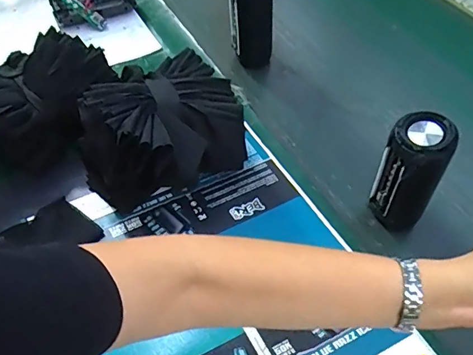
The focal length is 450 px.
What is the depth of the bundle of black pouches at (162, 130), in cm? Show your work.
Endpoints: (80, 157), (237, 97)
Real size ≈ 21.2 cm
Apparent size = √((237 − 80)² + (157 − 97)²) = 168 px
Distance = focal length × real size / apparent size = 450 × 21.2 / 168 = 56.8 cm
